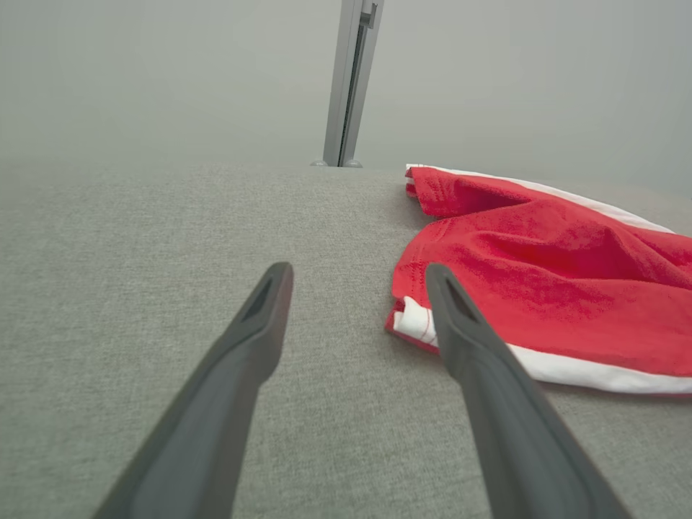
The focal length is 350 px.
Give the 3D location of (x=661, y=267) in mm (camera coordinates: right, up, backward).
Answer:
(197, -6, -203)

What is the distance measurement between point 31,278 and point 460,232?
0.252m

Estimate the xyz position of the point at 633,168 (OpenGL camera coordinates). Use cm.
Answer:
(70.0, 22.2, -79.0)

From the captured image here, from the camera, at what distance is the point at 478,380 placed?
0.070 metres

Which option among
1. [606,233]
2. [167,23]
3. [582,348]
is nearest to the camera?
[582,348]

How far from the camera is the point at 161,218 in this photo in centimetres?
24.8

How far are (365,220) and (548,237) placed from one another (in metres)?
0.129

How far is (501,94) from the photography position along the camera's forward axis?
64.4cm

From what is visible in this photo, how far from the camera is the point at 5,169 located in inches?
11.21

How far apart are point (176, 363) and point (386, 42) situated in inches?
23.13

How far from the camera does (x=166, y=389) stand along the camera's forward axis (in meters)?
0.154

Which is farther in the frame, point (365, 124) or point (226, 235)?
point (365, 124)

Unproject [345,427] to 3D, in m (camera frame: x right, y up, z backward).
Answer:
(0.000, -0.071, -0.150)

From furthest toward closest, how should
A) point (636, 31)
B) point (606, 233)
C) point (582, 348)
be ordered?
1. point (636, 31)
2. point (606, 233)
3. point (582, 348)

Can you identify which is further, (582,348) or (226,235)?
(226,235)

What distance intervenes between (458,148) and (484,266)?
558mm

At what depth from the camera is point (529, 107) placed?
2.183 ft

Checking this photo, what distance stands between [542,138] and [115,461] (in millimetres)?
834

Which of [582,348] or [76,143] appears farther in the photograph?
[76,143]

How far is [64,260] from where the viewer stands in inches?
8.09

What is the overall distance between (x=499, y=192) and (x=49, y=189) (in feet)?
1.089

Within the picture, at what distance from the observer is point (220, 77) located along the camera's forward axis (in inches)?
21.38

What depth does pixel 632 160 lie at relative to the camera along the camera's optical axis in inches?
30.43
